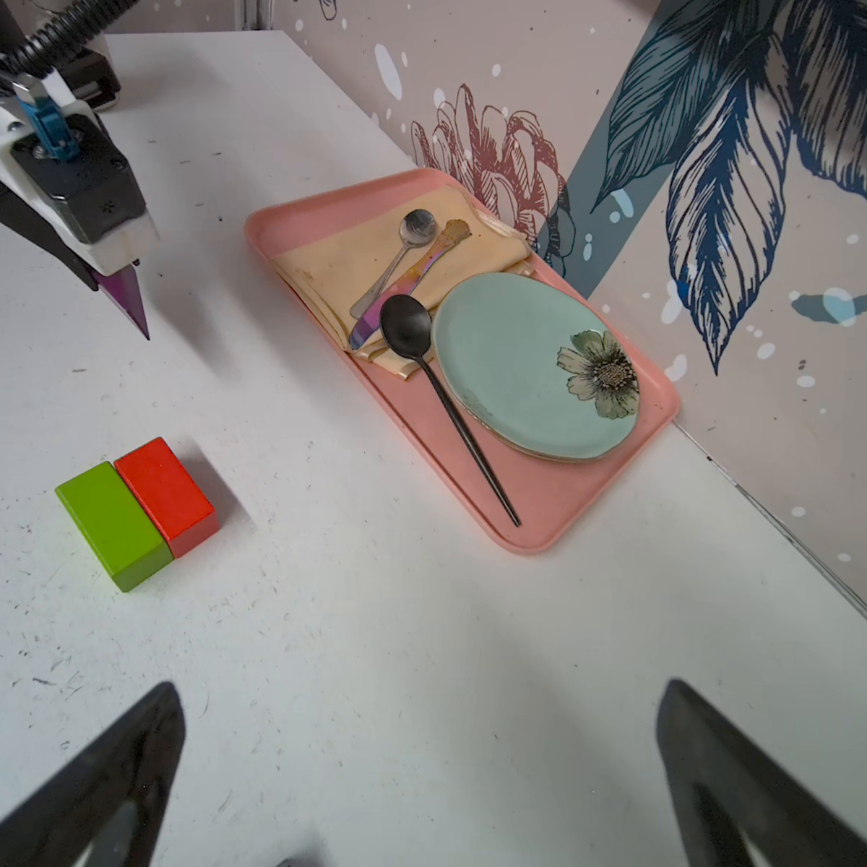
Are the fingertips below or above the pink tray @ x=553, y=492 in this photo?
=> below
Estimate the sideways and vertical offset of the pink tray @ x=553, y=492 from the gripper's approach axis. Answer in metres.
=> right by 0.101, down by 0.127
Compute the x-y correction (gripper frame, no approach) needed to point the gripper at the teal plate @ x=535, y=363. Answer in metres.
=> right by 0.099, down by 0.062
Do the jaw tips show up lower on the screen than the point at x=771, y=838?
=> no
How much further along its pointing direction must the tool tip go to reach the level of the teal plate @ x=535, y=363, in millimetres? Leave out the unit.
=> 364
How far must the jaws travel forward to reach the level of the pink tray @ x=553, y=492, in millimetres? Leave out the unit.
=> 264
